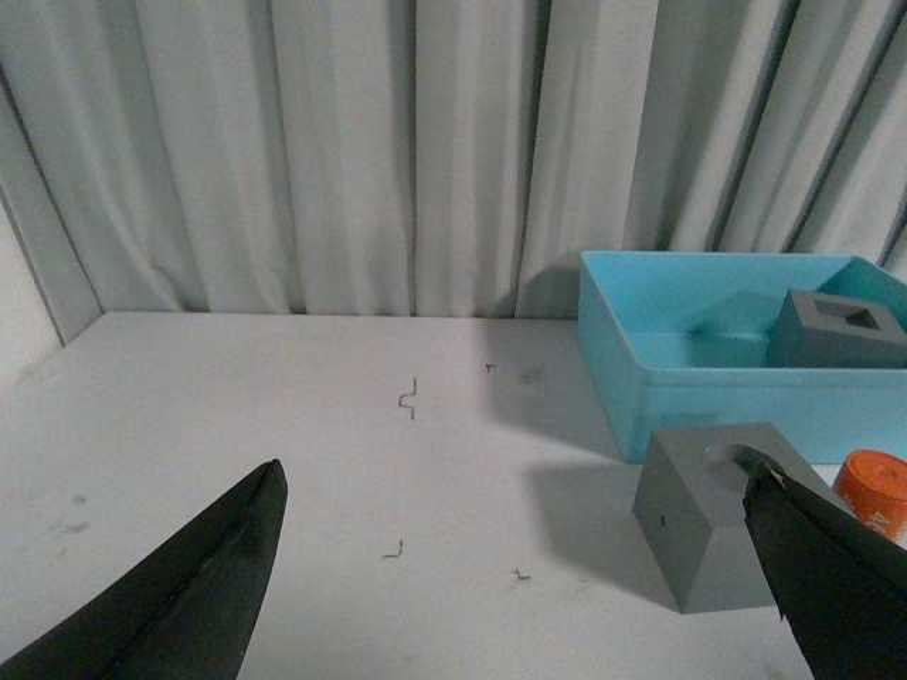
The lateral offset of the holed block at (703,519) from the gripper fingertips is 13.6 cm right.
Along the tool axis, the holed block at (703,519) sits beyond the tool tip by 15.4 cm.
To bring the jaws onto the holed block at (703,519) vertically in the wrist view, the gripper should travel 17.8 cm down.
